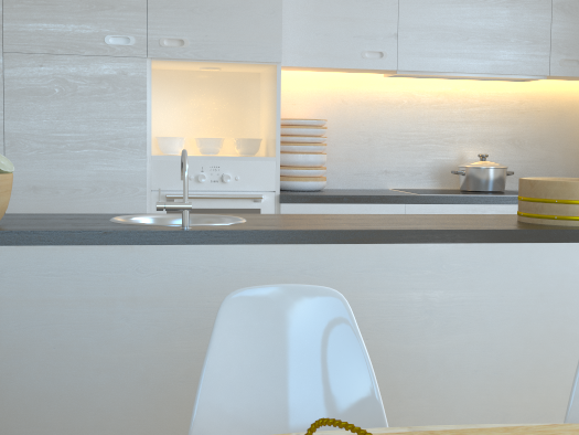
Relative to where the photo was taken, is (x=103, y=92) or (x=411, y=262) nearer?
(x=411, y=262)

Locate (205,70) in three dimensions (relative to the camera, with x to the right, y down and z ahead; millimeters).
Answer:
(-406, -718, 4809)

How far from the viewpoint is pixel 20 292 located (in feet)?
8.47

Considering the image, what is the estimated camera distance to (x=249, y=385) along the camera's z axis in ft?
6.40

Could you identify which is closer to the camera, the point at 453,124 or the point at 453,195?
the point at 453,195

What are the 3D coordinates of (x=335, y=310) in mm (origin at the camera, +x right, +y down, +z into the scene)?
(95, 191, 1999)

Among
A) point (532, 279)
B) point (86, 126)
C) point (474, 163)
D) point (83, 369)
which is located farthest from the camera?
point (474, 163)

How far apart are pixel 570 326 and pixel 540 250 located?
0.82 ft

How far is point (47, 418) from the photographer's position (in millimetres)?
2618

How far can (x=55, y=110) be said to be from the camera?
14.1ft

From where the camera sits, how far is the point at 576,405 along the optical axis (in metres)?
2.02

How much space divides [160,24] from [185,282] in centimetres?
201

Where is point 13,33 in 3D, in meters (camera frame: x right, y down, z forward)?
(-1.17, -0.78, 4.26)

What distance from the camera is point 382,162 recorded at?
204 inches

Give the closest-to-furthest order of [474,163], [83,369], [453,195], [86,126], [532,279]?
[83,369]
[532,279]
[86,126]
[453,195]
[474,163]

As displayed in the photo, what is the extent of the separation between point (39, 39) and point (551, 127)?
108 inches

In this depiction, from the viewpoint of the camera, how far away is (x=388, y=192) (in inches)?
191

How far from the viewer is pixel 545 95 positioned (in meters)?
5.30

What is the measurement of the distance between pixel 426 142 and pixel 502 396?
2553 millimetres

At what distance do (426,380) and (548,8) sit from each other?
8.94ft

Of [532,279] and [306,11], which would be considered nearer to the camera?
[532,279]

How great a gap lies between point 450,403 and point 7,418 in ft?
4.01

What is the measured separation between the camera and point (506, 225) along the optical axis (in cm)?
292
